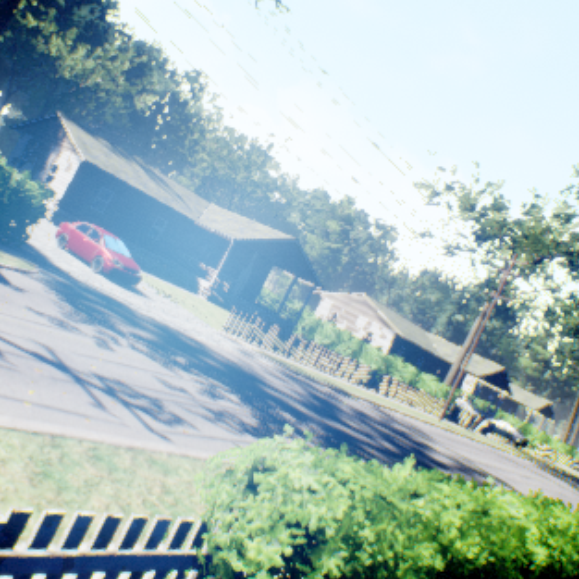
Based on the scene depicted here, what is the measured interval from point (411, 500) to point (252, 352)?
63.3ft

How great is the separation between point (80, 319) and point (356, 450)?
799 centimetres

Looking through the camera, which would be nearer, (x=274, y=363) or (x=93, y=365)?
(x=93, y=365)

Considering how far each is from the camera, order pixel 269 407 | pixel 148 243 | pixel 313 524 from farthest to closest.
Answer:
pixel 148 243 → pixel 269 407 → pixel 313 524

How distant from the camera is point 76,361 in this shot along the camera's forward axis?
1072 cm

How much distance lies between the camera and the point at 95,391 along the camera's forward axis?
9.73 m

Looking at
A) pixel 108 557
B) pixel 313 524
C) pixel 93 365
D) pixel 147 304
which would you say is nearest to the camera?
pixel 108 557

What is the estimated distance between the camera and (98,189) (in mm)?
36723

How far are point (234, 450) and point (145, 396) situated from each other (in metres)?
6.89

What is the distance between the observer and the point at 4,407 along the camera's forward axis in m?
7.31

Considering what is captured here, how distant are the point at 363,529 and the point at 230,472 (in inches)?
37.2

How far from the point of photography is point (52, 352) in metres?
10.5

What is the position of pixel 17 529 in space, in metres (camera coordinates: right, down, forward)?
(-1.33, 1.15, 2.98)

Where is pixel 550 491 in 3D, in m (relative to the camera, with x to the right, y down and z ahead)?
(13.60, 10.30, 34.20)

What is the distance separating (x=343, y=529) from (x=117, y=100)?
2893 inches

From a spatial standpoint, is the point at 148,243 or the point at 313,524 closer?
the point at 313,524

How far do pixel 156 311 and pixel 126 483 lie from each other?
1517cm

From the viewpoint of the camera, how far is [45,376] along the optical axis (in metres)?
9.11

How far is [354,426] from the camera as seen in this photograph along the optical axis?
20.4 m

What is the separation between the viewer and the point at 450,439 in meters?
33.5

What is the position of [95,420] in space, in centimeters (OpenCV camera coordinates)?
(-277, 181, 854)

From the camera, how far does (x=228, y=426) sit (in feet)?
39.6

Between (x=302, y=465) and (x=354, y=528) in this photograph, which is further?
(x=302, y=465)
